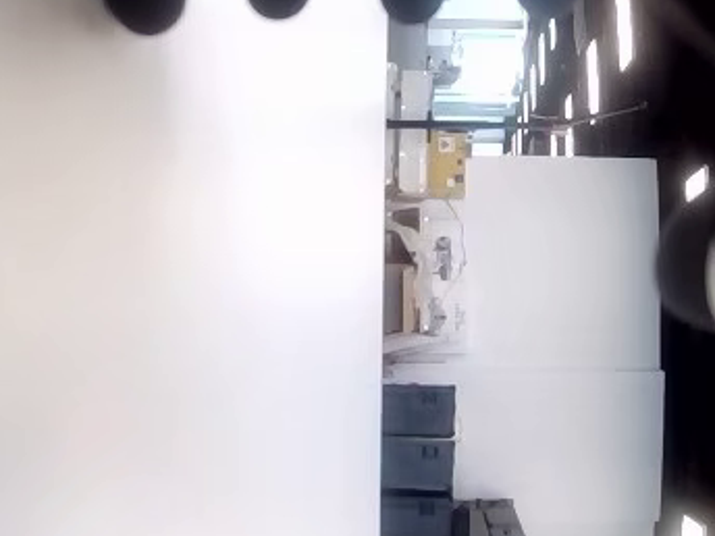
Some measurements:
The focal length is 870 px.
Q: If I'm looking through this camera, how far away is the point at x=614, y=183 (metres)? Digits only.
A: 4.30
Q: What is the depth value of the point at x=36, y=266 (metres)? Digits only.
A: 0.11
Q: Which one is more distant from the lens: the point at x=125, y=507 or the point at x=564, y=252?
A: point at x=564, y=252
Q: How far is the point at x=416, y=181 from where the picture was taken (metres)? Digits only.
A: 4.35
Q: How far does the point at x=597, y=453 lie from the point of view of this shot (metres)? Digits only.
A: 4.32
Q: Estimate the distance from the camera to the point at x=632, y=418. Give it in metres. Digits only.
A: 4.28
